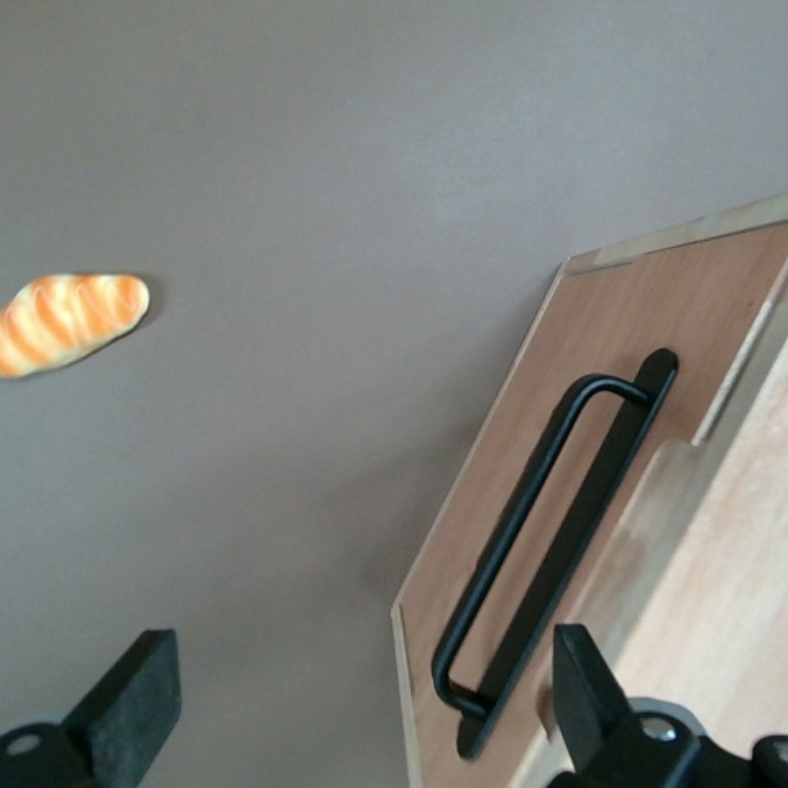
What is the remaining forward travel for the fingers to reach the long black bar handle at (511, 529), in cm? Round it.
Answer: 11 centimetres
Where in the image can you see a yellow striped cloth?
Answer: not in frame
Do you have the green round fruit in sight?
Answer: no
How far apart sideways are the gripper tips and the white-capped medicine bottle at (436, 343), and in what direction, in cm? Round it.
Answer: white-capped medicine bottle not visible
